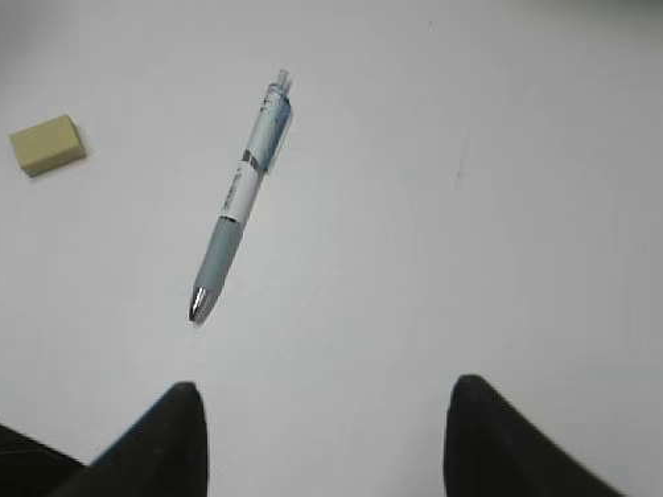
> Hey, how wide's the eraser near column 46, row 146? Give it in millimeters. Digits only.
23
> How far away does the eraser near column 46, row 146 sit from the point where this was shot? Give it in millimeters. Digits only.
332
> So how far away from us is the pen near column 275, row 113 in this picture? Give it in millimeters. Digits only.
345
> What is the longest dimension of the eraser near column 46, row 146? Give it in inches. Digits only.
1.3
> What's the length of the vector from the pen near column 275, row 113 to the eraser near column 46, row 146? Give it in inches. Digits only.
4.6
